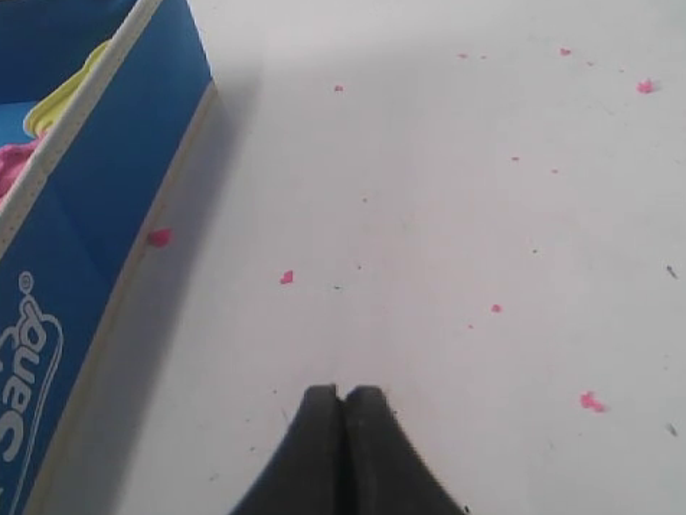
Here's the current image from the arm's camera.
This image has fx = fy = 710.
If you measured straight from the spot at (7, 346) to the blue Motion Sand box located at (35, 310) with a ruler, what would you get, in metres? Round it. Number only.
0.02

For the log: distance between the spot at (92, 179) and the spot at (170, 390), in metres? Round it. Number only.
0.10

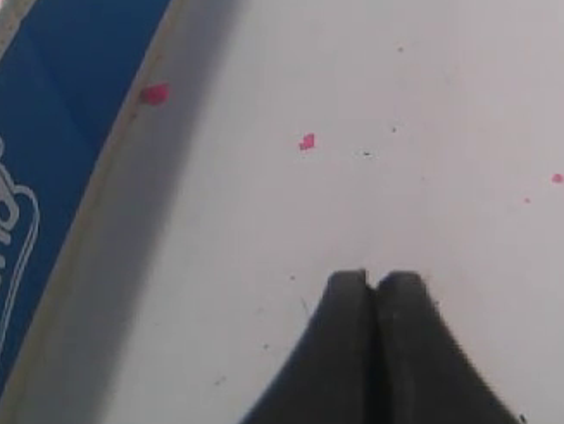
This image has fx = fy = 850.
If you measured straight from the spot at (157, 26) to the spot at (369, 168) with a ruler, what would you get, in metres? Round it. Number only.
0.14

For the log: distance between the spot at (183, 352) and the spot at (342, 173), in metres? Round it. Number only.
0.09

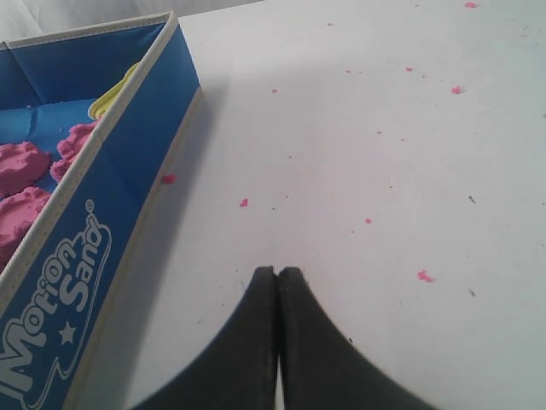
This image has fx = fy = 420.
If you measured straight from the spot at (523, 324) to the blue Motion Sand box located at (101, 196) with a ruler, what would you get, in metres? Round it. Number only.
0.27

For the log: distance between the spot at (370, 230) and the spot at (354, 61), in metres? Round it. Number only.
0.24

